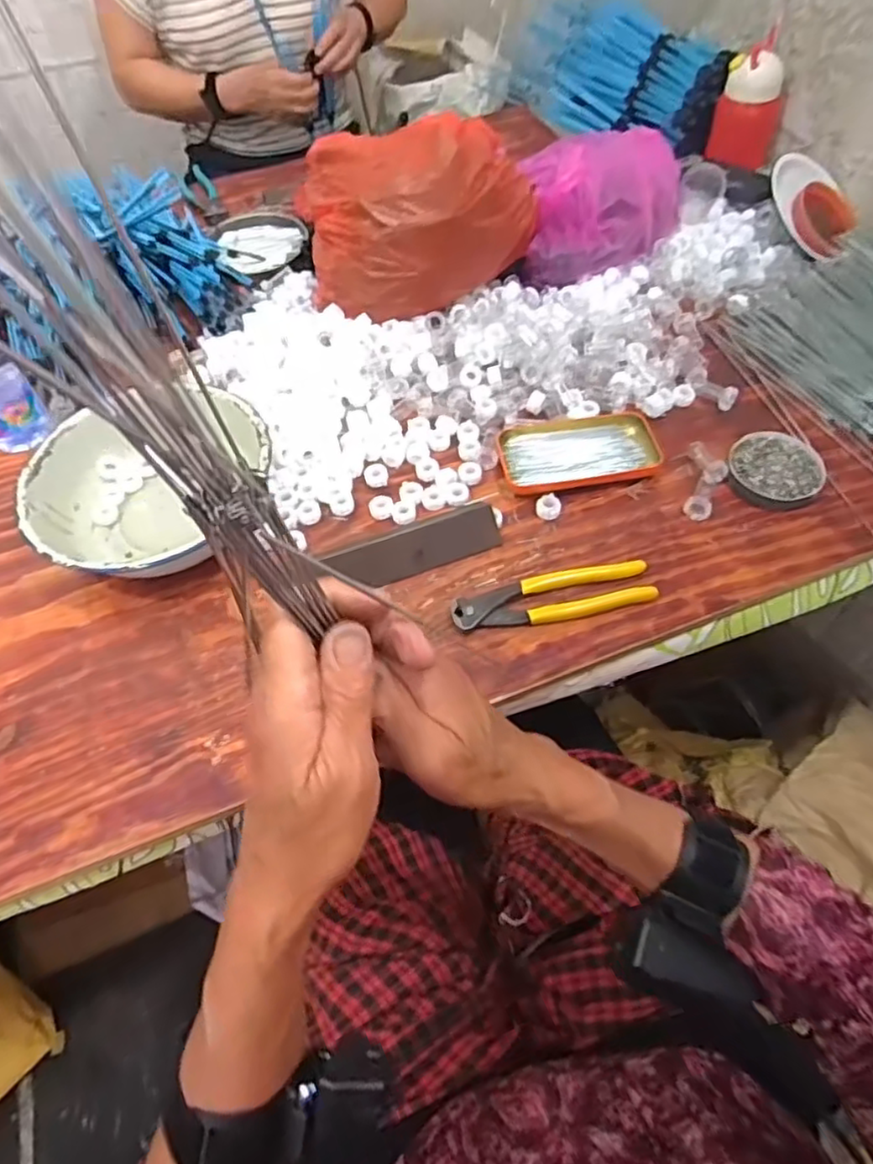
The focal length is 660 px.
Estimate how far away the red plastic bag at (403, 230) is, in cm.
69.0
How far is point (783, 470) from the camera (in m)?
0.601
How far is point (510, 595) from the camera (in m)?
0.542
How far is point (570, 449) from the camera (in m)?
0.625
